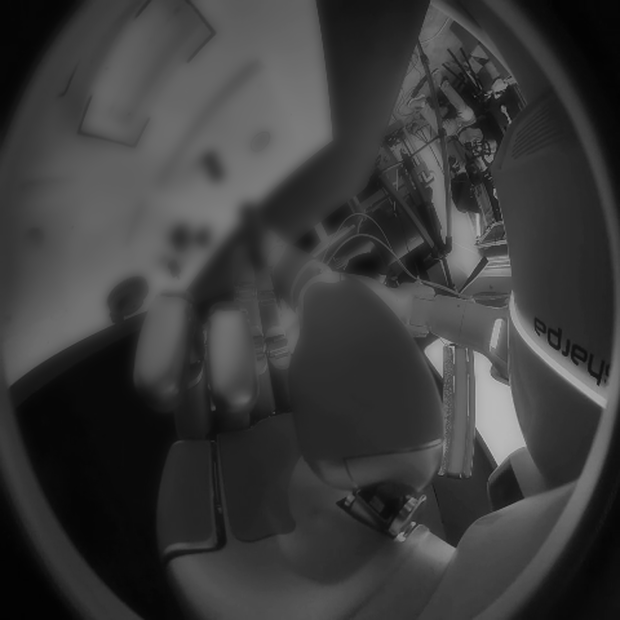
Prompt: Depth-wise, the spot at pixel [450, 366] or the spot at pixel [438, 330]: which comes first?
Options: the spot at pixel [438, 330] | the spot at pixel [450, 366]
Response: the spot at pixel [438, 330]

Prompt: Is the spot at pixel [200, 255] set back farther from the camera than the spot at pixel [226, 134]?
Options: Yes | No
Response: Yes

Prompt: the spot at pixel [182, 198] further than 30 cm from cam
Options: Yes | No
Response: No

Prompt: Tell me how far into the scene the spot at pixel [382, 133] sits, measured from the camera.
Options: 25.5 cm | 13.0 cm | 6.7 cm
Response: 25.5 cm

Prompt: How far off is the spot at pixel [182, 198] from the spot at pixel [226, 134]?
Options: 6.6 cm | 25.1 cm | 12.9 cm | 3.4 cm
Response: 6.6 cm

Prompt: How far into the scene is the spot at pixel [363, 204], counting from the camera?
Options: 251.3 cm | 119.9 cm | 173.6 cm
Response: 119.9 cm

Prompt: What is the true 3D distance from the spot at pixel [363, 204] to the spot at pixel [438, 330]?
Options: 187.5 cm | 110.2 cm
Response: 110.2 cm

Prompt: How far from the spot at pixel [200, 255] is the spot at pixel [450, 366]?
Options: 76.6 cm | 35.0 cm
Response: 76.6 cm

